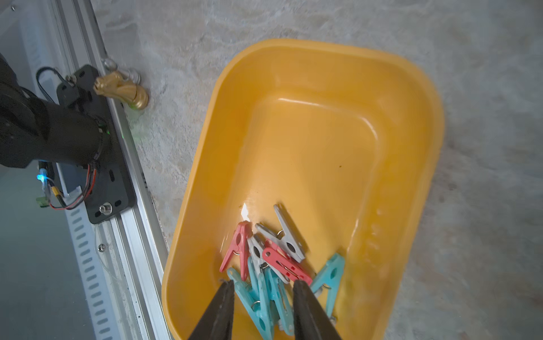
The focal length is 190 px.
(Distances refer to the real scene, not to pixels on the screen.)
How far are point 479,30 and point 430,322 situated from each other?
0.251m

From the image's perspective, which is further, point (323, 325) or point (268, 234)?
point (268, 234)

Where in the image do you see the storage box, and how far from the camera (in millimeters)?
[417, 141], 133 millimeters

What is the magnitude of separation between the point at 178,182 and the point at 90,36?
0.864ft

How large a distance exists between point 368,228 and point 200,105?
8.92 inches

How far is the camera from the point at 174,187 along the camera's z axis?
24.3 centimetres

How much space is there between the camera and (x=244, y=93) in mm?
187

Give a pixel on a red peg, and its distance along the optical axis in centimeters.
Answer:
[287,266], 18.3 centimeters

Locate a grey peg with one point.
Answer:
(287, 236)

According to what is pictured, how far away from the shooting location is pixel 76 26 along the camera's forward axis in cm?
29.8

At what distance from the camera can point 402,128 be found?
150 millimetres

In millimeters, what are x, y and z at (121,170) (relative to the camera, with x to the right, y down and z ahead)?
(-187, -12, 252)

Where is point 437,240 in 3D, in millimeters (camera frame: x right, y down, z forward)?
(158, 50, 172)

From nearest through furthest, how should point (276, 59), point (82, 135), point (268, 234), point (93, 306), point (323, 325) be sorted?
point (323, 325) < point (276, 59) < point (268, 234) < point (82, 135) < point (93, 306)

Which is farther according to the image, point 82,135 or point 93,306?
point 93,306

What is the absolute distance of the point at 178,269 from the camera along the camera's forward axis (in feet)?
0.557

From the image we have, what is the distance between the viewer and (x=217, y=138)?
17.4cm

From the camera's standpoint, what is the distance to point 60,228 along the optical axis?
281 millimetres

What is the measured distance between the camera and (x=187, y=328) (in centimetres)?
16.9

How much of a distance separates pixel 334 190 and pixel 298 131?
0.224 feet
